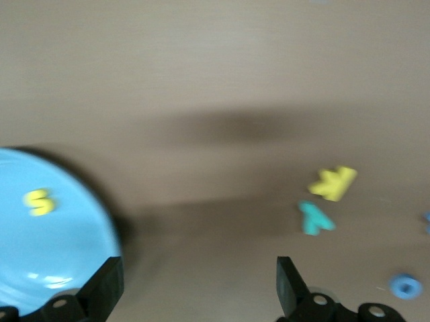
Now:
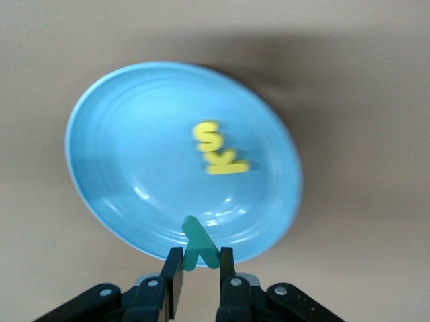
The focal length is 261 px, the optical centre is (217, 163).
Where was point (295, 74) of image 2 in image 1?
[98, 146]
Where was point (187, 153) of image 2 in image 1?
[30, 220]
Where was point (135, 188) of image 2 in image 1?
out of view
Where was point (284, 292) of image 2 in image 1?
on the gripper
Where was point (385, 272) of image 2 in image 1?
[240, 308]
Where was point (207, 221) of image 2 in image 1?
[63, 281]
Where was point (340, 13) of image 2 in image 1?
[114, 101]
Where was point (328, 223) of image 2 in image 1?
[172, 267]
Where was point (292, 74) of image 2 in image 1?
[96, 146]
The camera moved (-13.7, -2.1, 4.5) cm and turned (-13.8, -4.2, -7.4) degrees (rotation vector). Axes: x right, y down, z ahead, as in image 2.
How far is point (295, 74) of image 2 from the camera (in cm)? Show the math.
Match in image 1: (98, 146)
Lens distortion: small
With the camera's turn undone = (98, 146) rotated by (13.8, 4.2, 7.4) degrees = (122, 68)
Disparity in x = 122 - 295 = -173 px
Pixels from centre = 122 - 217 = -95 px
Depth = (focal length * move right - pixels from centre * move ahead) / disparity = (261 * (-13.7) - (-95) * 4.5) / (-173) = (-3575.7 - (-427.5)) / (-173) = -3148.2 / (-173) = 18.2 cm
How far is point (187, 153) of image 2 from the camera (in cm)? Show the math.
Match in image 1: (30, 220)
Lens distortion: small
With the camera's turn undone = (30, 220) rotated by (13.8, 4.2, 7.4) degrees = (58, 133)
Disparity in x = 58 - 187 = -129 px
Pixels from centre = 58 - 217 = -159 px
Depth = (focal length * move right - pixels from centre * move ahead) / disparity = (261 * (-13.7) - (-159) * 4.5) / (-129) = (-3575.7 - (-715.5)) / (-129) = -2860.2 / (-129) = 22.2 cm
